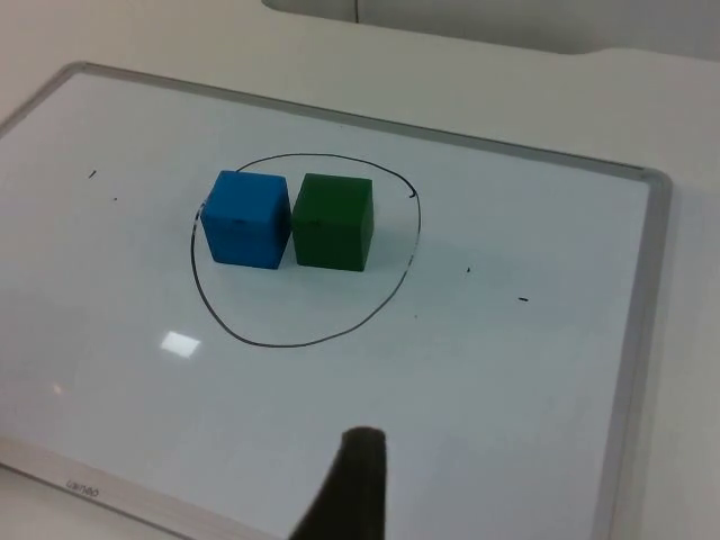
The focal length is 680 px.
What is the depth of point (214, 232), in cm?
49.0
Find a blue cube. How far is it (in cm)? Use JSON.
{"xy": [245, 219], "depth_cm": 47.5}
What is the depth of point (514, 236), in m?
0.526
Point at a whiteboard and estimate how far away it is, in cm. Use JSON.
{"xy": [540, 372], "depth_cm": 44.3}
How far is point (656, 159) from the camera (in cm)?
58.6
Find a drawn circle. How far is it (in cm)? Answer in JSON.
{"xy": [226, 321], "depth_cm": 48.1}
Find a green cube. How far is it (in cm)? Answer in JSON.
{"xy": [334, 221], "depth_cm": 46.9}
